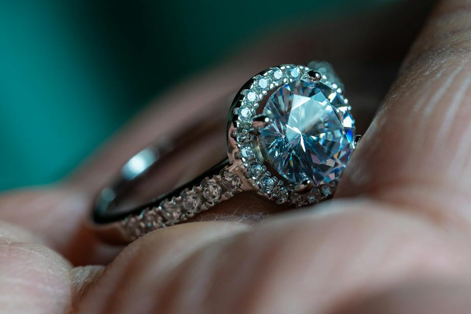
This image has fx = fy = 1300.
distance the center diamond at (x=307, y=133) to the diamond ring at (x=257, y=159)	0.004 m
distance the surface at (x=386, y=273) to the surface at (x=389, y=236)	0.002 m
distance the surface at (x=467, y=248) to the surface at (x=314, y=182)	0.021 m
